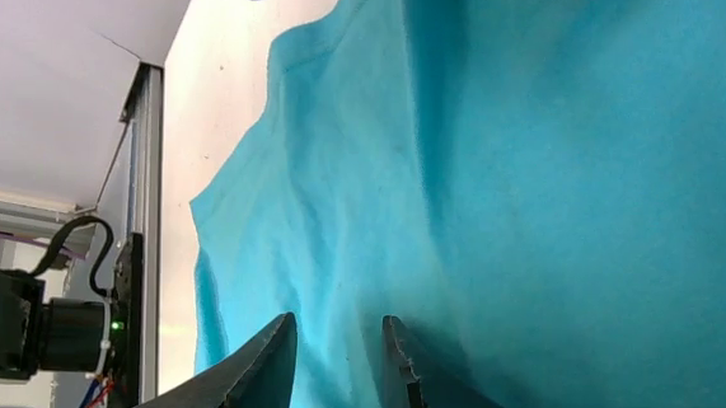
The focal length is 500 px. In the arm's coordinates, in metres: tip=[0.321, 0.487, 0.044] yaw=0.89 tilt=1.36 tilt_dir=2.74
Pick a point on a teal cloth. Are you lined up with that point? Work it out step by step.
Teal cloth: pixel (506, 154)
Where the gripper would land if it went straight down: (377, 333)
Offset right in the picture ≈ 0.056 m
Offset up in the picture ≈ 0.036 m
Picture right, in the arm's axes = (cos(yaw), sin(yaw)) = (cos(0.89), sin(0.89)) = (0.629, 0.777)
Picture up, in the arm's axes = (-sin(yaw), cos(yaw)) = (-0.777, 0.629)
Move = offset right * picture right + offset up * picture up = 0.056 * (0.629, 0.777) + 0.036 * (-0.777, 0.629) = (0.007, 0.066) m
Target = tip + move = (0.321, 0.487) + (0.007, 0.066) = (0.328, 0.553) m
Length of the move = sqrt(0.007^2 + 0.066^2) = 0.066 m
Lined up (within 0.02 m)? 0.066 >= 0.02, so no
